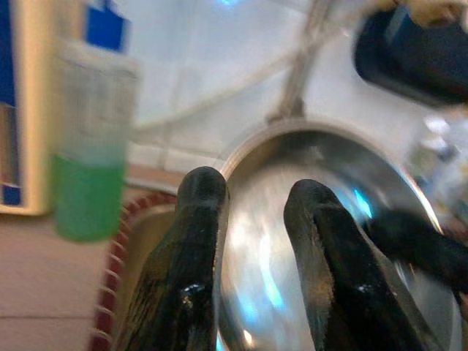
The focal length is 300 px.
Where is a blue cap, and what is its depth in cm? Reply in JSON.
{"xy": [106, 25], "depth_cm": 21.4}
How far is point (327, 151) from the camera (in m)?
0.198
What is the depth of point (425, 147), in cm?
44.0
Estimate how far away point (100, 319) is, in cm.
21.3
